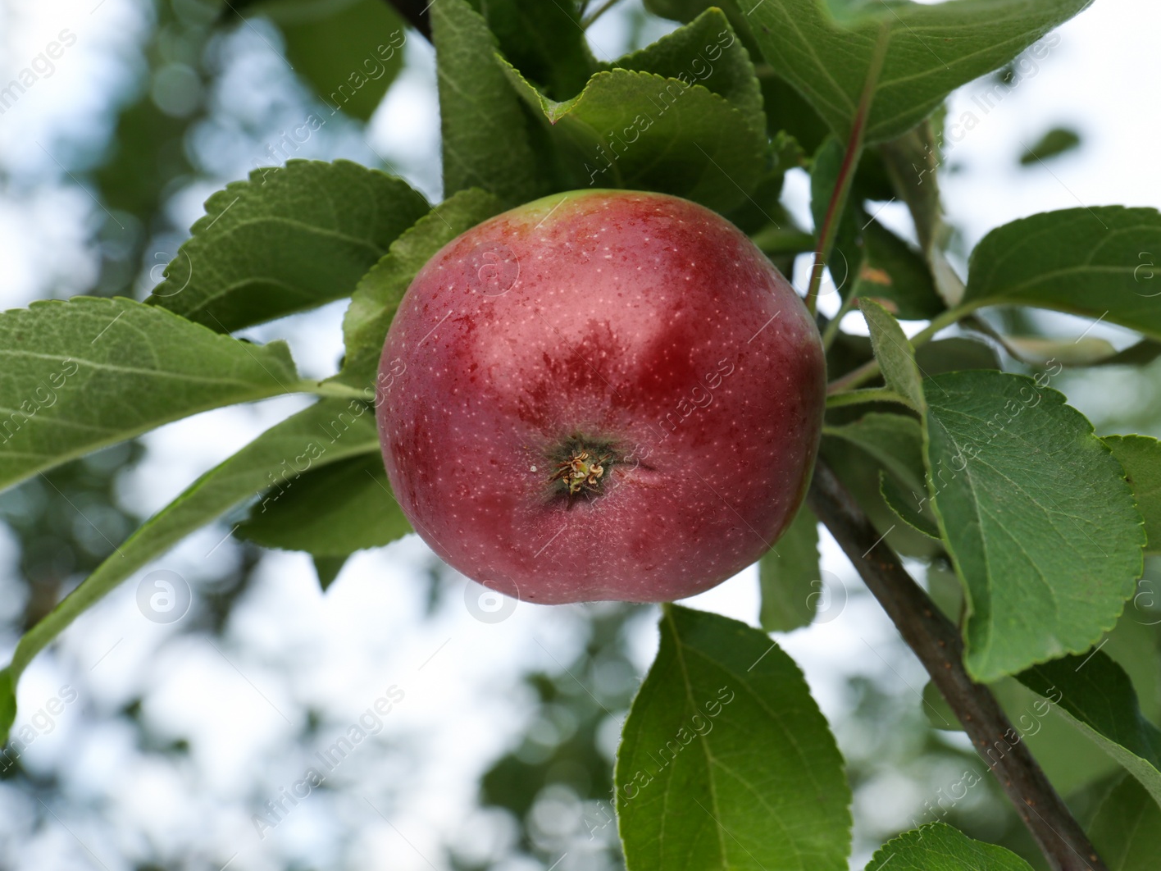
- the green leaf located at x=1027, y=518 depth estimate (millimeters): 207
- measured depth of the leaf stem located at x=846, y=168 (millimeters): 272
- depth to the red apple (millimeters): 221
